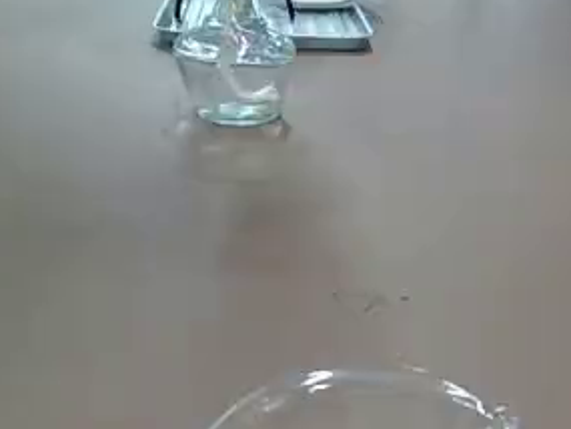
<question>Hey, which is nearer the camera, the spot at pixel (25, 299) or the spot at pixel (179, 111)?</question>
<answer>Looking at the spot at pixel (25, 299) and the spot at pixel (179, 111), what sits nearer the lens is the spot at pixel (25, 299).</answer>
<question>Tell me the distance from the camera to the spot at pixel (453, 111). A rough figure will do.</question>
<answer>The range from the camera to the spot at pixel (453, 111) is 570 millimetres.</answer>
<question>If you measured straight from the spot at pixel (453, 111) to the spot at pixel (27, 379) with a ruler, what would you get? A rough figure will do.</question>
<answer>The estimated distance from the spot at pixel (27, 379) to the spot at pixel (453, 111) is 386 millimetres.</answer>
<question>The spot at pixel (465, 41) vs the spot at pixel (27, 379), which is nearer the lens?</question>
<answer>Out of the spot at pixel (465, 41) and the spot at pixel (27, 379), closest to the camera is the spot at pixel (27, 379).</answer>
